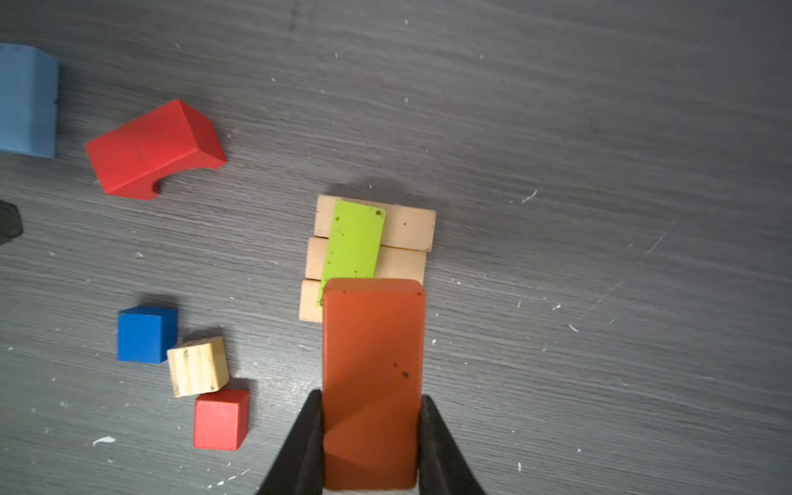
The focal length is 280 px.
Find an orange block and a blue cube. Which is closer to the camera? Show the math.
Orange block: pixel (375, 310), depth: about 7.5 cm
Blue cube: pixel (147, 325), depth: about 17.5 cm
Compare the depths: 7.5 < 17.5
Answer: orange block
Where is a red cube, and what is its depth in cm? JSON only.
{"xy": [221, 408], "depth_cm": 17.8}
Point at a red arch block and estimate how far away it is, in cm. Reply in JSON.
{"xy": [166, 143], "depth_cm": 15.4}
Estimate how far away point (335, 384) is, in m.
0.076
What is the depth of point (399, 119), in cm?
17.8
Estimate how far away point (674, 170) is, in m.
0.176
